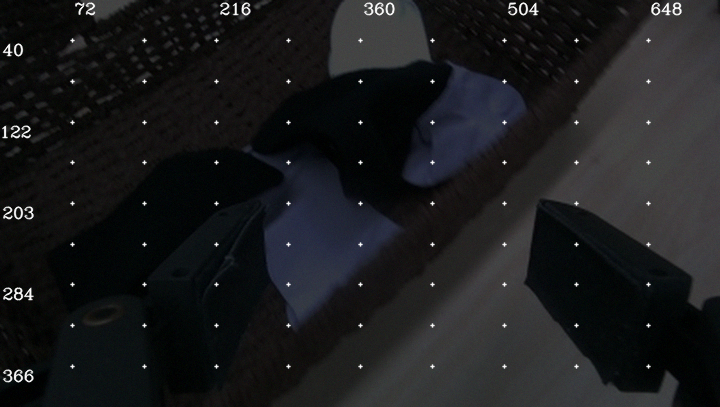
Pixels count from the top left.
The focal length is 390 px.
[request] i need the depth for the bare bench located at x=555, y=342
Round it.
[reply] 24 centimeters
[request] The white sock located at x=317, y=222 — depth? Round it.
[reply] 26 centimeters
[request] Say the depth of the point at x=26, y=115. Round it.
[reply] 26 centimeters
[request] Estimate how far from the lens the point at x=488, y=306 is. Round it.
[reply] 25 centimeters
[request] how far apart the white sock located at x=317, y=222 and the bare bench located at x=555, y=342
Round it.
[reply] 17 centimeters
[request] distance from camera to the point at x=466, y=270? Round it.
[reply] 26 centimeters
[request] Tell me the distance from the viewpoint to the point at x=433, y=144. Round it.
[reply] 26 centimeters
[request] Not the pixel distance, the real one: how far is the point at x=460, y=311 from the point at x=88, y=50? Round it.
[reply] 30 centimeters
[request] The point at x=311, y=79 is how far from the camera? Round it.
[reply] 31 centimeters
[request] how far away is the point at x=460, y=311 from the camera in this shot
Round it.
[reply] 25 centimeters
